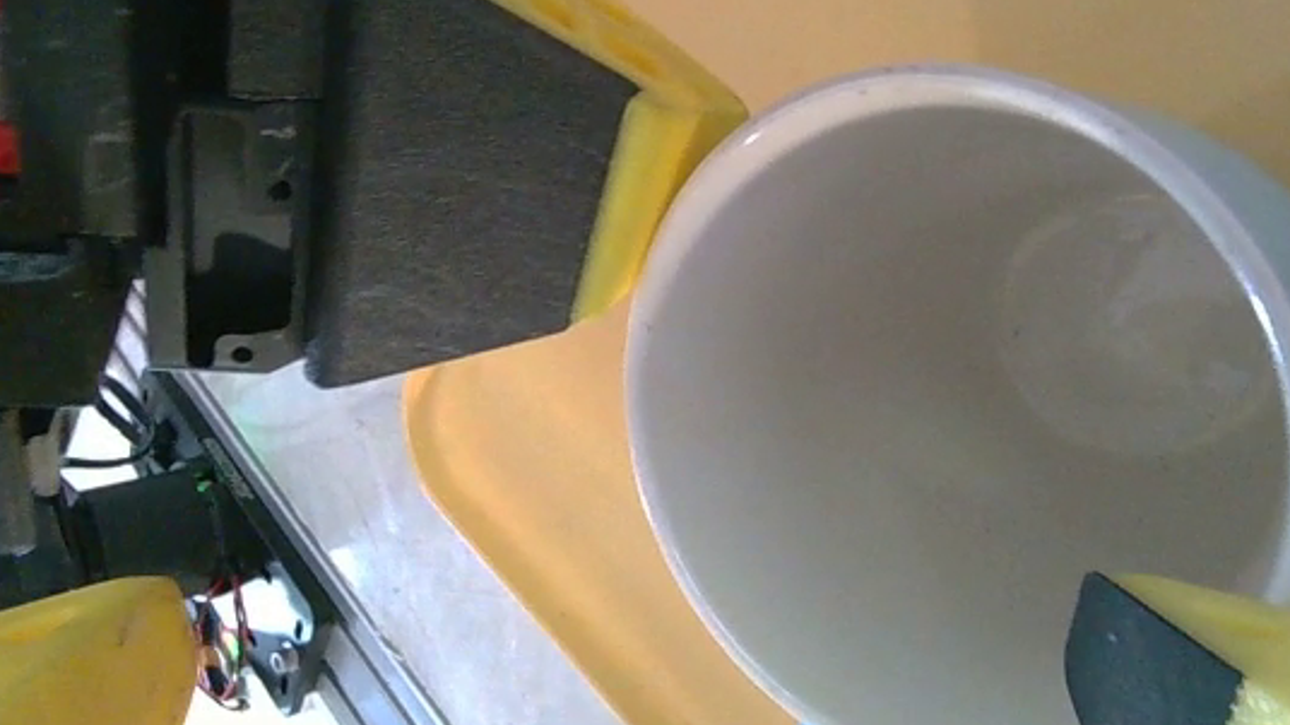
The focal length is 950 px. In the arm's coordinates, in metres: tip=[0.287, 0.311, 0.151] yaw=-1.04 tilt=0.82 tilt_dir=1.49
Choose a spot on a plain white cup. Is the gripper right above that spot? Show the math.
Plain white cup: pixel (983, 338)
Spot straight below the gripper: (1039, 430)
Offset right in the picture ~ -0.010 m
Offset up in the picture ~ 0.019 m
Picture right, in the arm's axes = (cos(yaw), sin(yaw)) = (cos(-1.04), sin(-1.04)) = (0.506, -0.862)
Picture up, in the arm's axes = (-sin(yaw), cos(yaw)) = (0.862, 0.506)
Move = offset right * picture right + offset up * picture up = -0.010 * (0.506, -0.862) + 0.019 * (0.862, 0.506) = (0.011, 0.018) m
Target = tip + move = (0.287, 0.311) + (0.011, 0.018) = (0.298, 0.329) m
Distance to move = sqrt(0.011**2 + 0.018**2) = 0.021 m
Lined up (within 0.02 m)? 0.021 >= 0.02, so no
